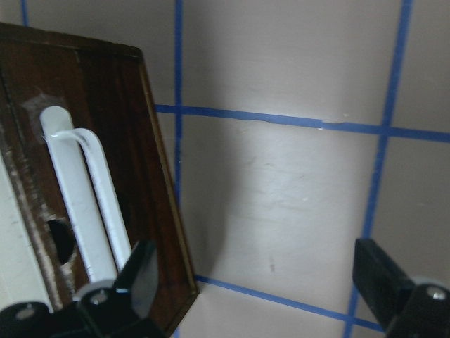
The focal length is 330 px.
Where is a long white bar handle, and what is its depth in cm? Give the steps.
Position in the image: (63, 139)
Endpoints: (63, 198), (112, 183)
Apparent span = √((112 - 63)² + (198 - 183)²) = 51 px
Real span ≈ 4.1 cm
Depth = focal length × real span / apparent span = 330 × 4.1 / 51 = 26.5 cm
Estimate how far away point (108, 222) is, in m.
0.274
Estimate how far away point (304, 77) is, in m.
0.353
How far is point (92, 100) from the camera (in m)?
0.318
